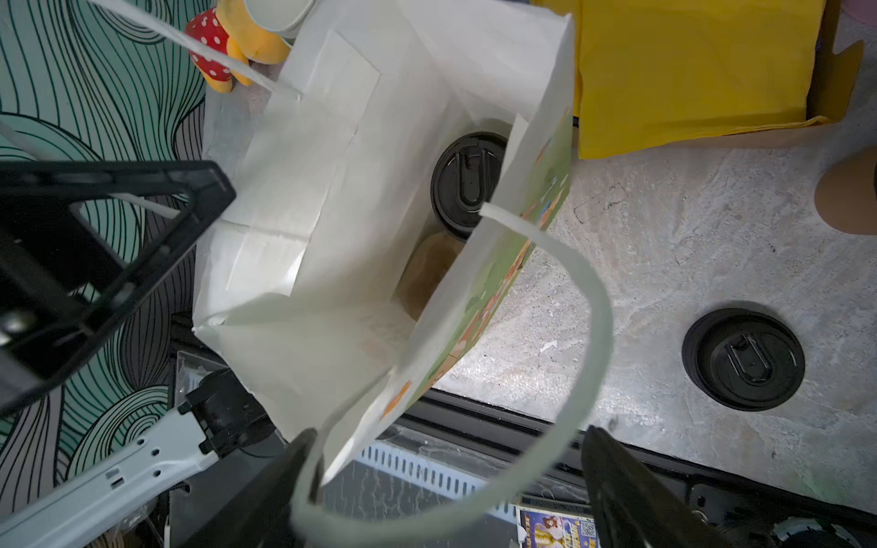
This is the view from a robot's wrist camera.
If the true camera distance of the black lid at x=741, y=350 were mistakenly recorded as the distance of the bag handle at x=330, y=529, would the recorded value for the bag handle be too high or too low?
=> too high
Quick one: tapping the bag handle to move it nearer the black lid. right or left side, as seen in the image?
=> left
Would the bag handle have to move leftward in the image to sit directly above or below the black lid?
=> no
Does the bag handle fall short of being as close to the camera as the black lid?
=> no
